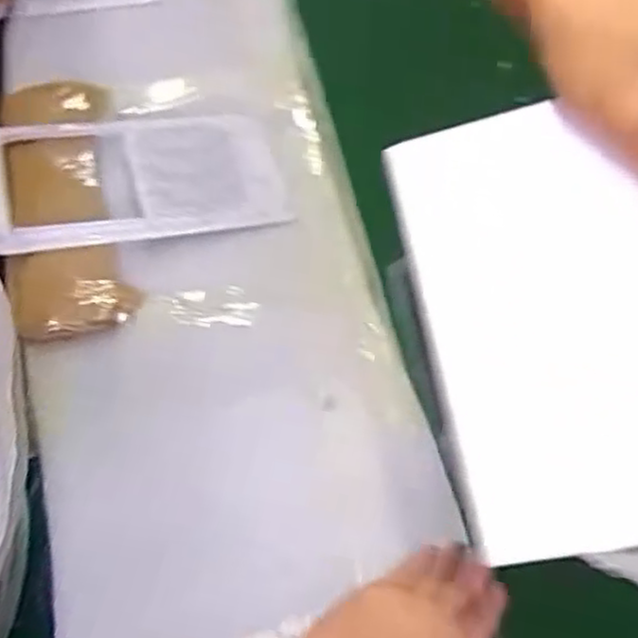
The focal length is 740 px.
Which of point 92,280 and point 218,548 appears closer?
point 218,548

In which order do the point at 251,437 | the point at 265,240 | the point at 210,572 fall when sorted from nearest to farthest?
the point at 210,572, the point at 251,437, the point at 265,240

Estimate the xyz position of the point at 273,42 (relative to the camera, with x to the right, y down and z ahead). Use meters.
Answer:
(-0.071, -0.429, 1.151)

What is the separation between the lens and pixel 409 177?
0.339m

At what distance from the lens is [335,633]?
1.494ft

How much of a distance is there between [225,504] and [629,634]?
57.3 cm

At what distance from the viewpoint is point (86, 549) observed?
2.342 ft

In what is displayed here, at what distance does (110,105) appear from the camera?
3.383 feet

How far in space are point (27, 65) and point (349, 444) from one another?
0.804 meters

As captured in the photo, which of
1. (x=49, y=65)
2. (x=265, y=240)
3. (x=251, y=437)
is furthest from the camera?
(x=49, y=65)

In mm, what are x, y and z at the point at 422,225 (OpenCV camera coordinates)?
(49, -44, 346)

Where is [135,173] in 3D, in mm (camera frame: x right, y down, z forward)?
(-227, -180, 935)

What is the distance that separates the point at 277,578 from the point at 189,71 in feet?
2.519

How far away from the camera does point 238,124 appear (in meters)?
1.035

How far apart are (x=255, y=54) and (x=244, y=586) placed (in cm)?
78.4

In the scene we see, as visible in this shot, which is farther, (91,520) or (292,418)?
(292,418)

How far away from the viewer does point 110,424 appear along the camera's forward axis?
0.784 m

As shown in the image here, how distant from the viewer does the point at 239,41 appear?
115.8cm

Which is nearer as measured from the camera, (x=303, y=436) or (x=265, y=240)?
(x=303, y=436)

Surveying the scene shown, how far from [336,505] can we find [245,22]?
2.604 ft

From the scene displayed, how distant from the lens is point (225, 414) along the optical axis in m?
0.809

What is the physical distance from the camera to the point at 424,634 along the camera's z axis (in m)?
0.462

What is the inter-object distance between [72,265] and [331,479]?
0.376 meters
